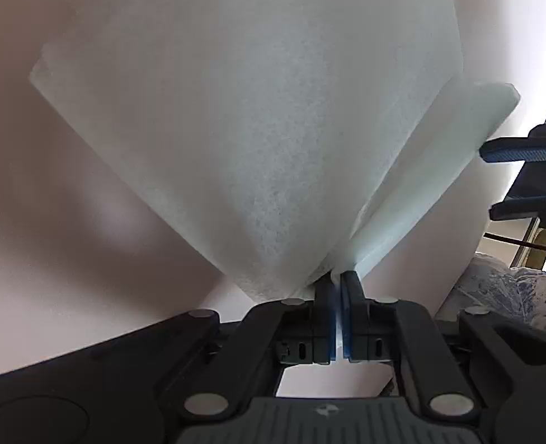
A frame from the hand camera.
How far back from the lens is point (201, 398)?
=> The estimated depth of point (201, 398) from the camera is 6.6 cm.
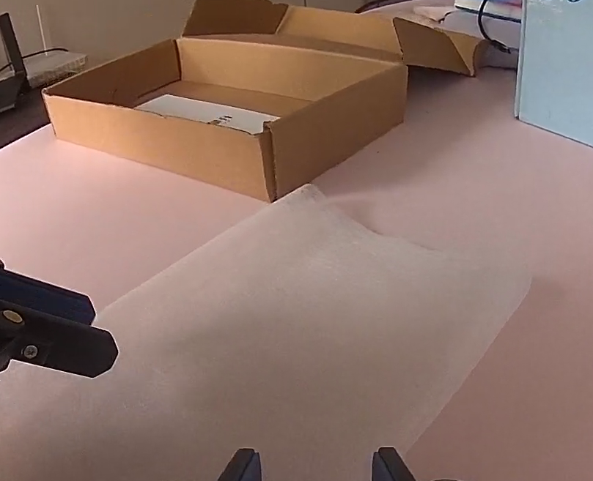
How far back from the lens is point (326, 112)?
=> The estimated depth of point (326, 112) from the camera is 34.8 cm.
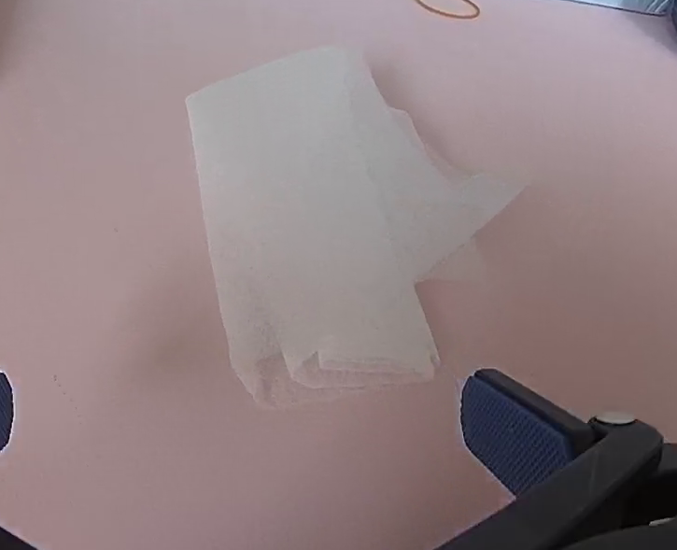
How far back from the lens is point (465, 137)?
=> The estimated depth of point (465, 137) from the camera is 31.9 cm.
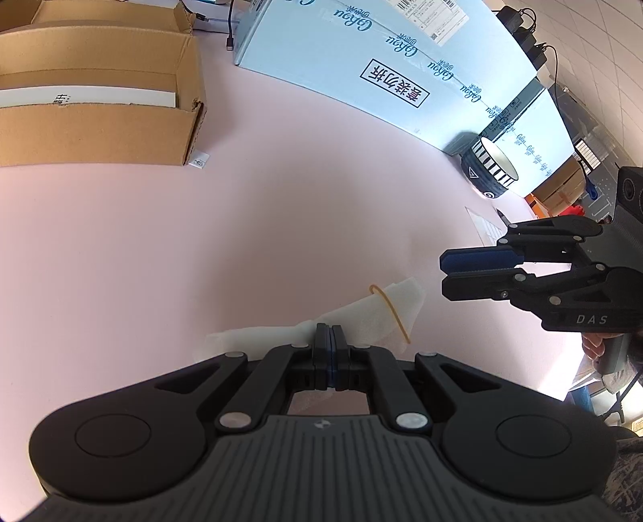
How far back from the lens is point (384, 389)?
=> The estimated depth of point (384, 389) from the camera is 7.5 cm.
